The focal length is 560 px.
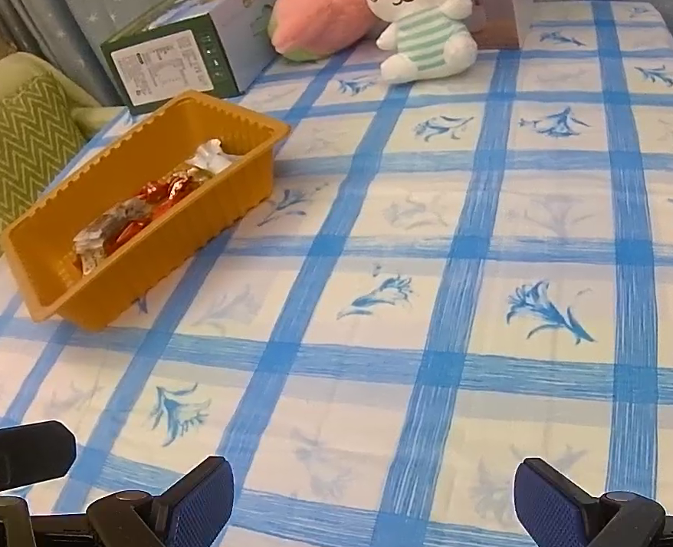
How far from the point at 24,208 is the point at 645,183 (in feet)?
4.506

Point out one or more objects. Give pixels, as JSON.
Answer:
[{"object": "snacks", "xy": [139, 218]}]

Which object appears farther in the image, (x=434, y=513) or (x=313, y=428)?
(x=313, y=428)

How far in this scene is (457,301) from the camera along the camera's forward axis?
38.7 cm

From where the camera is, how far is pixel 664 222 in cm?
38.0

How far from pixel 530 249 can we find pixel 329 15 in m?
0.455

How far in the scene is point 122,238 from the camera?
1.771ft

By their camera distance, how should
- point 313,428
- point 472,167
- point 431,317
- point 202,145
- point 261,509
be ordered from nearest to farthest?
point 261,509 → point 313,428 → point 431,317 → point 472,167 → point 202,145

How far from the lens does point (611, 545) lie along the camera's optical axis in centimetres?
6.9

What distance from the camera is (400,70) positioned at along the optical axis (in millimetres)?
609

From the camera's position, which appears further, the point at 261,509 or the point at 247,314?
the point at 247,314

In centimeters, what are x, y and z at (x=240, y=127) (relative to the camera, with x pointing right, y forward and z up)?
(-9.6, 55.4, 14.5)

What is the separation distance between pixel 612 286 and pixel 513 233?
0.090 m

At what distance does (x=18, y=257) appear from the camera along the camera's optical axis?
500 mm

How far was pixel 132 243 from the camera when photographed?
1.450 ft

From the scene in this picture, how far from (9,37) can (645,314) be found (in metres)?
1.826

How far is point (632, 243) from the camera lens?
1.233 ft

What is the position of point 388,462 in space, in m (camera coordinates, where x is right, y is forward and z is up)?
(0.029, 0.315, -0.107)
